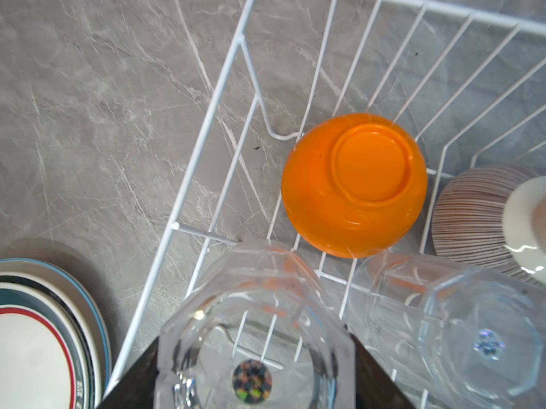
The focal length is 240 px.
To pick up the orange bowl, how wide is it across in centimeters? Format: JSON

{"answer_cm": 10.2}

